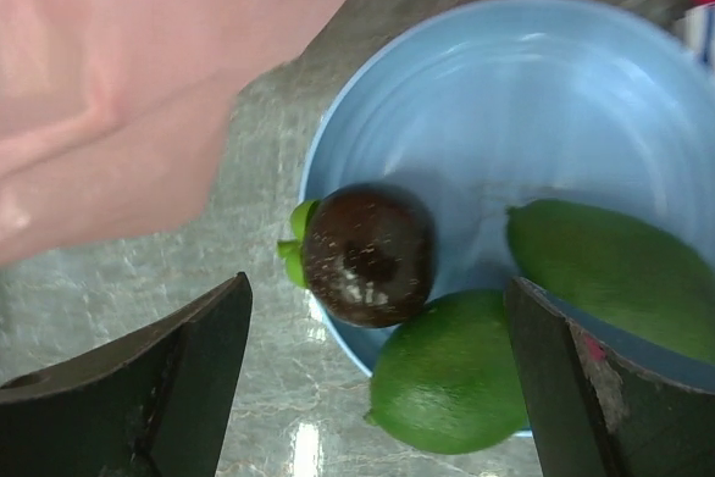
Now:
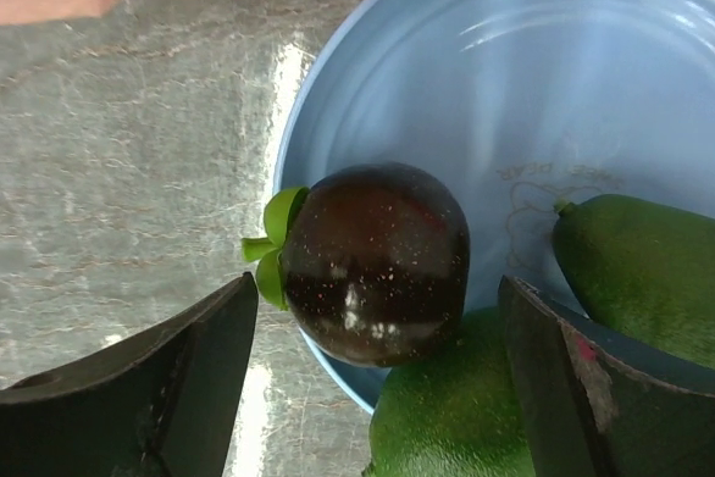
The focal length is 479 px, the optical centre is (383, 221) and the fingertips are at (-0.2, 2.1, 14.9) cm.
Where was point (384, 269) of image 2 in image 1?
[371, 251]
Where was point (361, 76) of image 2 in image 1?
[363, 119]
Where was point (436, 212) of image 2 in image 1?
[405, 211]
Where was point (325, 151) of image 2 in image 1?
[338, 176]
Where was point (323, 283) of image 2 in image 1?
[329, 263]
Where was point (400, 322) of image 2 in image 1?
[383, 288]
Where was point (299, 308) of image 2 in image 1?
[313, 283]
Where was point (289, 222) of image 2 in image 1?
[306, 223]
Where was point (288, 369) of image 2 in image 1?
[315, 356]
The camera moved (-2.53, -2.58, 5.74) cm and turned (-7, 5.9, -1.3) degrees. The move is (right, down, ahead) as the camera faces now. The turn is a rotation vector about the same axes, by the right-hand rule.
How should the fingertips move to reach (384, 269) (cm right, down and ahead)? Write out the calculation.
In image 1: (371, 251)
Lens distortion: small
Corrected for the turn = (371, 251) rotated by (7, -5.9, 1.3) degrees = (321, 192)
Disparity in y = 192 - 269 = -77 px
Pixels from centre = 192 - 221 = -29 px
Depth = (focal length * move down - pixels from centre * move ahead) / disparity = (479 * (-2.58) - (-29) * 5.74) / (-77) = (-1235.82 - (-166.46)) / (-77) = -1069.36 / (-77) = 13.9 cm
Right of the camera = (x - centre x) * depth / focal length = (384 - 383) * 13.9 / 479 = 0.0 cm
Down from the camera = (y - centre y) * depth / focal length = (269 - 221) * 13.9 / 479 = 1.4 cm
From the fingertips = (right, down, depth) - fingertips = (0.0, 1.4, 13.9) - (-0.2, 2.1, 14.9) = (0.2, -0.7, -1.0) cm
Between the fingers? maybe
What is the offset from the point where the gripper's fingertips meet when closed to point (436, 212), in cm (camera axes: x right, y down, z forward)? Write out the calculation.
In image 1: (405, 211)
Lens distortion: small
Corrected for the turn = (405, 211) rotated by (7, -5.9, 1.3) degrees = (356, 152)
Disparity in x = 356 - 436 = -80 px
Pixels from centre = 356 - 383 = -27 px
Depth = (focal length * move right - pixels from centre * move ahead) / disparity = (479 * (-2.53) - (-27) * 5.74) / (-80) = (-1211.87 - (-154.98)) / (-80) = -1056.89 / (-80) = 13.2 cm
Right of the camera = (x - centre x) * depth / focal length = (436 - 383) * 13.2 / 479 = 1.5 cm
Down from the camera = (y - centre y) * depth / focal length = (212 - 221) * 13.2 / 479 = -0.2 cm
From the fingertips = (right, down, depth) - fingertips = (1.5, -0.2, 13.2) - (-0.2, 2.1, 14.9) = (1.7, -2.3, -1.7) cm
Between the fingers? no
